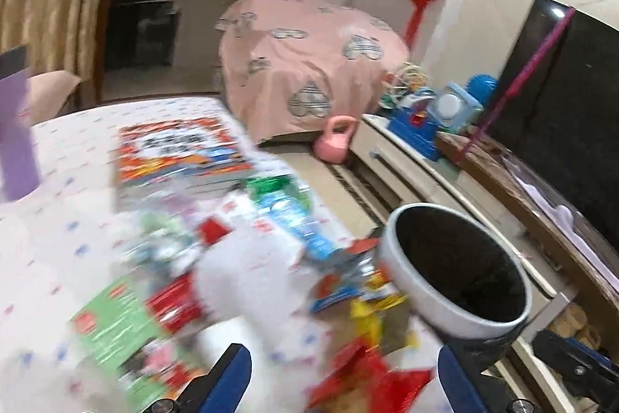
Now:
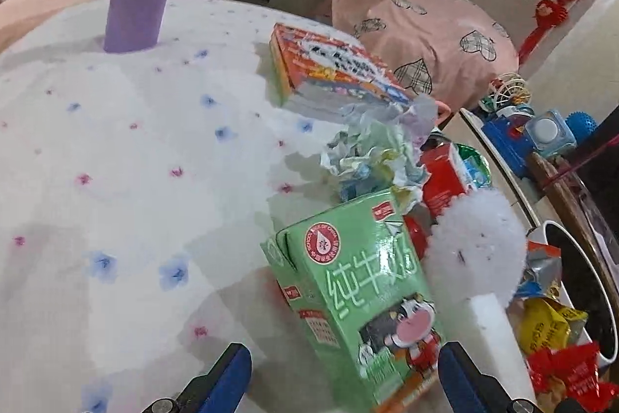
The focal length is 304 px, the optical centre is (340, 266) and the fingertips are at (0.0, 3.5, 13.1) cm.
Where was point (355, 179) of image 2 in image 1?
[139, 263]
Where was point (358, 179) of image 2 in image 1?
[140, 263]
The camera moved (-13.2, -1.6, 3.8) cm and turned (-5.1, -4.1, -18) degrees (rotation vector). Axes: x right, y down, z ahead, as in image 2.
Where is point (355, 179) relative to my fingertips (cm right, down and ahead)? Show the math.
Match in image 1: (139, 263)
Lens distortion: too large to triangulate
Depth by eye ~ 16.6 cm
Right of the camera ~ 0.8 cm
Down from the camera ~ -4.9 cm
From the fingertips = (right, down, depth) - fingertips = (0.8, -4.9, 16.6) - (0.0, 3.5, 13.1) = (0.8, -8.4, 3.5) cm
Between the fingers? no
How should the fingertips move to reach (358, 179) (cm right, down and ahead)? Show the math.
Match in image 1: (140, 263)
Lens distortion: too large to triangulate
Depth by eye ~ 16.5 cm
Right of the camera = (x - centre x) * depth / focal length = (358 - 340) * 16.5 / 304 = 1.0 cm
Down from the camera = (y - centre y) * depth / focal length = (179 - 266) * 16.5 / 304 = -4.7 cm
From the fingertips = (right, down, depth) - fingertips = (1.0, -4.7, 16.5) - (0.0, 3.5, 13.1) = (1.0, -8.2, 3.4) cm
Between the fingers? no
